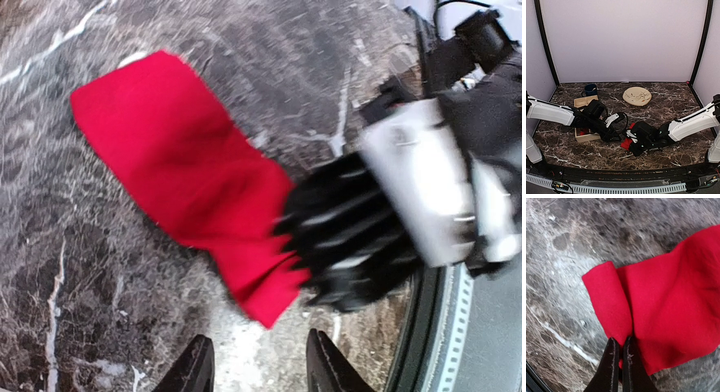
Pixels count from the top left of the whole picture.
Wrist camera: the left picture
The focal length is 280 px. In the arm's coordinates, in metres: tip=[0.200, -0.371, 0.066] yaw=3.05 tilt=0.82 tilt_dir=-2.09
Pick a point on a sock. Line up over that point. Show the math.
Sock: pixel (188, 180)
Where the gripper would land: (217, 323)
Offset right in the picture: about -0.020 m
Offset up in the picture: about 0.076 m
Picture right, in the arm's axes = (cos(yaw), sin(yaw)) = (cos(3.05), sin(3.05)) = (-0.996, 0.091)
Picture up, in the arm's axes = (-sin(yaw), cos(yaw)) = (-0.091, -0.996)
Move = offset right * picture right + offset up * picture up = -0.020 * (-0.996, 0.091) + 0.076 * (-0.091, -0.996) = (0.013, -0.078) m
Goal = tip + move = (0.200, -0.371) + (0.013, -0.078) = (0.213, -0.449) m
Length of the move = sqrt(0.013^2 + (-0.078)^2) = 0.079 m
Lined up before moving (within 0.02 m)? 0.079 >= 0.02, so no
